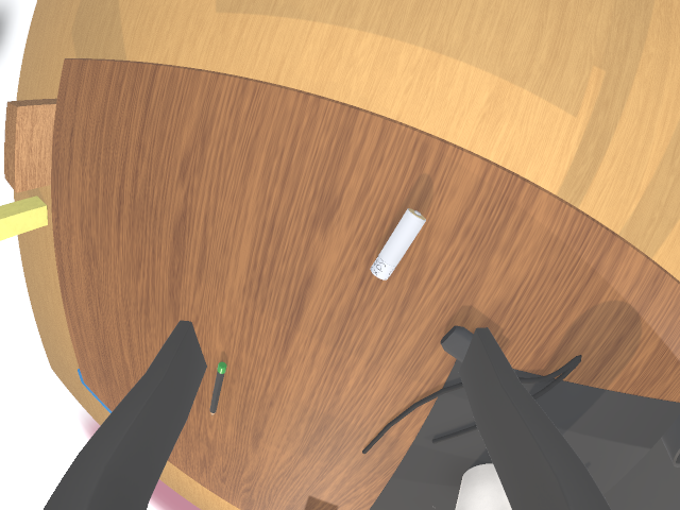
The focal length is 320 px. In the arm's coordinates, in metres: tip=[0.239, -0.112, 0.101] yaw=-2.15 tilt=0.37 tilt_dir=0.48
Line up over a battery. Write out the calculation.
Battery: at (397, 243)
Spot straight below the gripper: (391, 252)
Error right in the picture ~ 0.003 m
Error up in the picture ~ 0.006 m
Picture right, in the arm's axes = (cos(yaw), sin(yaw)) = (cos(-2.15), sin(-2.15)) = (-0.547, -0.837)
Picture up, in the arm's axes = (-sin(yaw), cos(yaw)) = (0.837, -0.547)
Move = error right * picture right + error up * picture up = 0.003 * (-0.547, -0.837) + 0.006 * (0.837, -0.547) = (0.003, -0.006) m
Goal = tip + move = (0.239, -0.112) + (0.003, -0.006) = (0.242, -0.118) m
Length of the move = sqrt(0.003**2 + (-0.006)**2) = 0.007 m
Lined up already (within 0.02 m)? 0.007 < 0.02, so yes
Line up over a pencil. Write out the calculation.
Pencil: at (218, 387)
Spot straight below the gripper: (391, 252)
Error right in the picture ~ -0.179 m
Error up in the picture ~ -0.189 m
Picture right, in the arm's axes = (cos(yaw), sin(yaw)) = (cos(-2.15), sin(-2.15)) = (-0.547, -0.837)
Picture up, in the arm's axes = (-sin(yaw), cos(yaw)) = (0.837, -0.547)
Move = error right * picture right + error up * picture up = -0.179 * (-0.547, -0.837) + (-0.189) * (0.837, -0.547) = (-0.060, 0.253) m
Goal = tip + move = (0.239, -0.112) + (-0.060, 0.253) = (0.179, 0.141) m
Length of the move = sqrt((-0.060)**2 + 0.253**2) = 0.260 m
Lined up already (within 0.02 m)? 0.260 >= 0.02, so no
